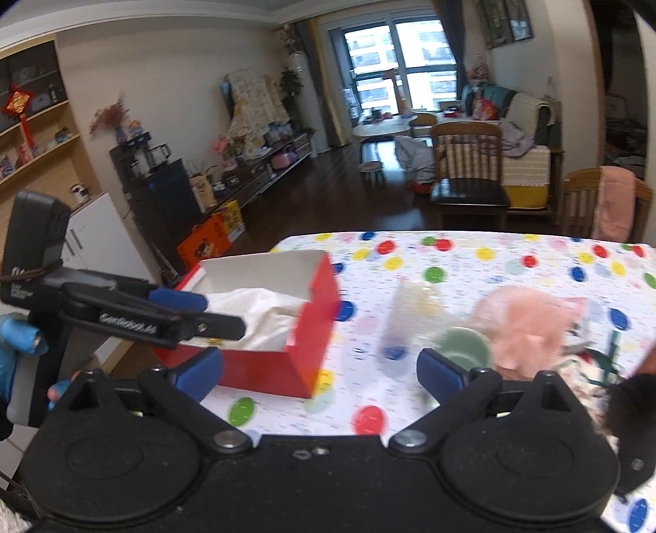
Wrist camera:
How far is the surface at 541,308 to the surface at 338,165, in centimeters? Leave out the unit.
388.2
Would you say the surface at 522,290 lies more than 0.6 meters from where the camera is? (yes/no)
No.
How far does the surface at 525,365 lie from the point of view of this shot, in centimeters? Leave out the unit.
28.5
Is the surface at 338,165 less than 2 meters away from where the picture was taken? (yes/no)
No.
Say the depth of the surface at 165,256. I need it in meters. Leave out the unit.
2.264
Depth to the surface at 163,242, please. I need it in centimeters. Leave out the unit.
218.0
